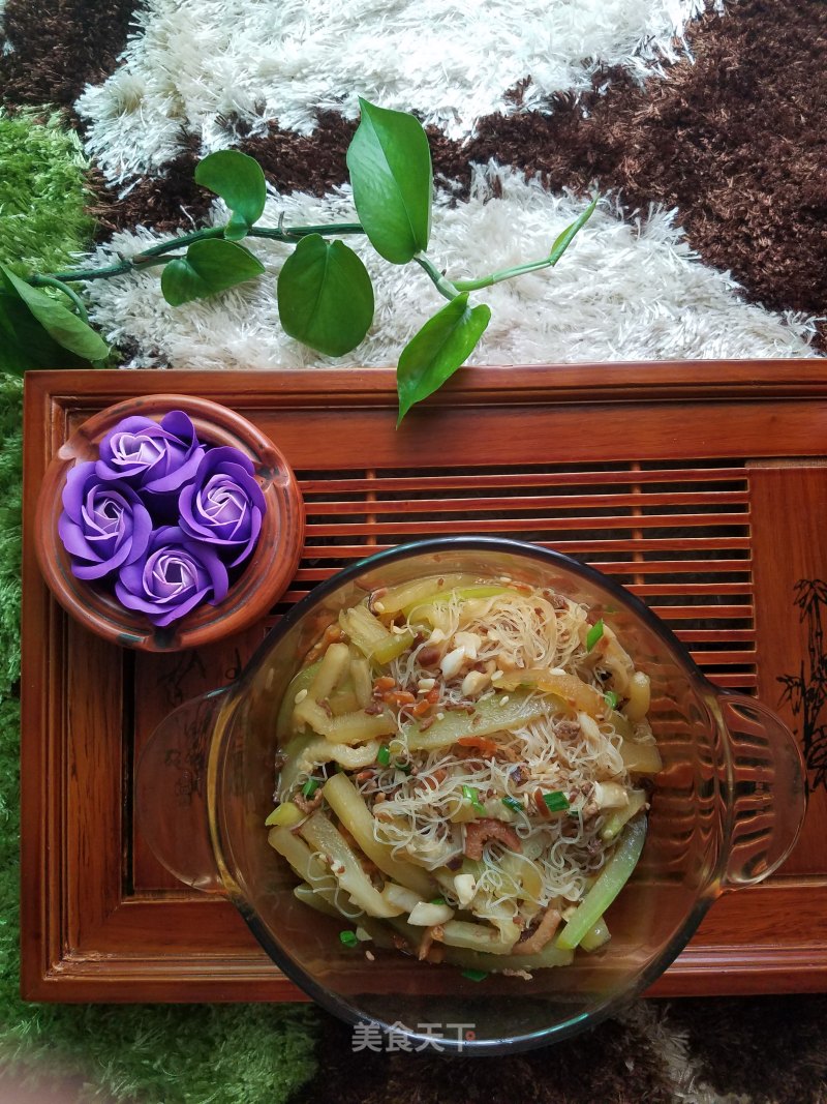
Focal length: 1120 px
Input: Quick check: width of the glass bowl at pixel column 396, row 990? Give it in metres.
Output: About 0.21 metres
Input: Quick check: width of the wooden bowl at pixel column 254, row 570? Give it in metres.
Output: About 0.12 metres
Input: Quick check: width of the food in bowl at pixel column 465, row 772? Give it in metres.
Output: About 0.16 metres
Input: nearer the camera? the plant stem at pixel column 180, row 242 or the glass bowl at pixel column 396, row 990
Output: The glass bowl
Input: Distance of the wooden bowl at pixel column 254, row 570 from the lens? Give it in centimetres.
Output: About 48 centimetres
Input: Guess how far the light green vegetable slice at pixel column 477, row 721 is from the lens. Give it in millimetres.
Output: About 437 millimetres
